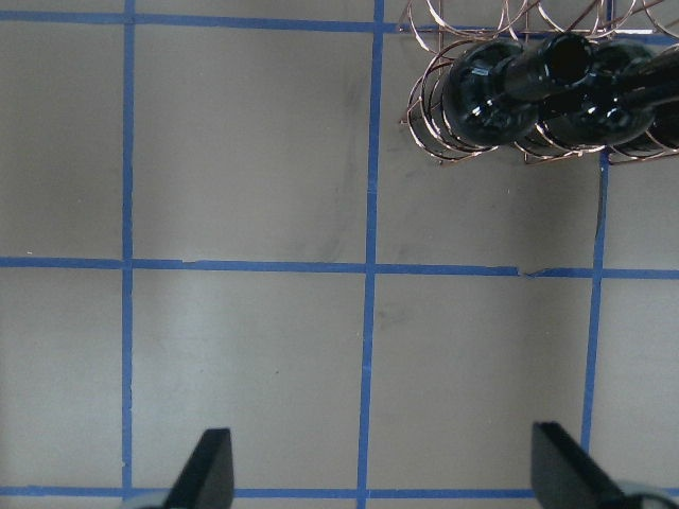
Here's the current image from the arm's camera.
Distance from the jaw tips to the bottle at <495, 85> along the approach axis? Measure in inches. Still 7 in.
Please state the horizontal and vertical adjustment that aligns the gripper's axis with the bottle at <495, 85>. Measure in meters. Go 0.09 m right and 0.15 m up.
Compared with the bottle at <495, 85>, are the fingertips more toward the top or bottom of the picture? The fingertips are nearer the bottom of the picture than the bottle at <495, 85>.
